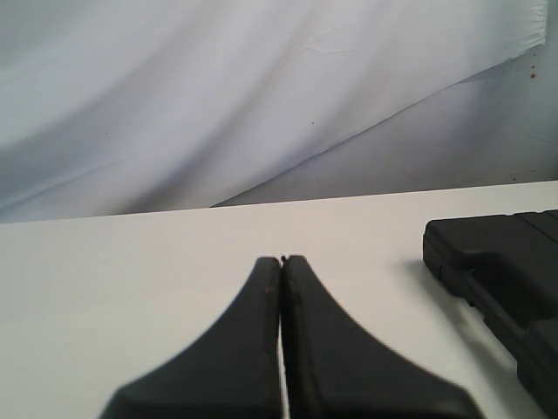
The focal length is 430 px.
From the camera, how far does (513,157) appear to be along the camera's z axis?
1.031 m

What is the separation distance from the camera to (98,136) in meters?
0.848

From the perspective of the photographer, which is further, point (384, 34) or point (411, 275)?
point (384, 34)

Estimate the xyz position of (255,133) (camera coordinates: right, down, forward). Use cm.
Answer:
(-4.8, -12.0, 91.6)

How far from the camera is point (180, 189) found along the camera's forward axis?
3.073 ft

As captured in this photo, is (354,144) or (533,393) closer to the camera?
(533,393)

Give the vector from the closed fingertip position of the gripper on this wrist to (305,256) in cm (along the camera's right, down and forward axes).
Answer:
(3.5, 5.3, 43.3)

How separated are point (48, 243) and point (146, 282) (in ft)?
0.669

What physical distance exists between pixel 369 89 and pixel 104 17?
534 millimetres

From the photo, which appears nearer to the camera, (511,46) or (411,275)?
(411,275)

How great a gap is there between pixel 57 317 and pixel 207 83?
53.1 cm

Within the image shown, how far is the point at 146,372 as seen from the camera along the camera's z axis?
386 mm

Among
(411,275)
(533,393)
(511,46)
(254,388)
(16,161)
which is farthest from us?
(511,46)

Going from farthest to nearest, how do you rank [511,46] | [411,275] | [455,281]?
[511,46], [411,275], [455,281]

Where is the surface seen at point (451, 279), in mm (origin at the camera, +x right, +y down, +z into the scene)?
(183, 94, 454)

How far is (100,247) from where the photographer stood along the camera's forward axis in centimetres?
60.0

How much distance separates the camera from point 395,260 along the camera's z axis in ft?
1.754

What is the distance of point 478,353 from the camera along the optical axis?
390 mm

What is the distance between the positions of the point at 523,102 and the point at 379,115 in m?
0.332

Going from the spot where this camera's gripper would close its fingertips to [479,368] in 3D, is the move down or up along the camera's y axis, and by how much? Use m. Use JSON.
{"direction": "down", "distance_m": 0.121}

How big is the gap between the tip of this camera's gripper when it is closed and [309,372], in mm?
57

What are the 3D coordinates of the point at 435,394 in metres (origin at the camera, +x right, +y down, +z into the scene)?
(0.020, 0.026, 0.055)

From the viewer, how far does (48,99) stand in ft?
2.635

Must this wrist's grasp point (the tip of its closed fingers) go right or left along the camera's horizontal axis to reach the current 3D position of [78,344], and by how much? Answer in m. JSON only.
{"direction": "left", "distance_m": 0.196}

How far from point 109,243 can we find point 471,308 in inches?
18.46

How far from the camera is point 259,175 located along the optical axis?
957 mm

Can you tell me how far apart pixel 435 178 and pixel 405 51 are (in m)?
0.316
